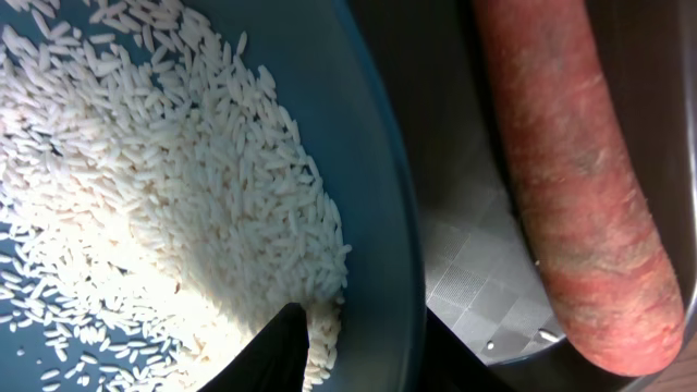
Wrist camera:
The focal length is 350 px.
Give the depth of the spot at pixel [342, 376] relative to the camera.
9.8 cm

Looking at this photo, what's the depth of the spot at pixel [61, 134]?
9.4 cm

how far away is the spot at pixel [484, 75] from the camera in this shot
9.0 cm

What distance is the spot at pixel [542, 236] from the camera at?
8.3 cm

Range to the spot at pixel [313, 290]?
9.6 cm

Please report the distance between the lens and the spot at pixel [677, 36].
8.1 cm

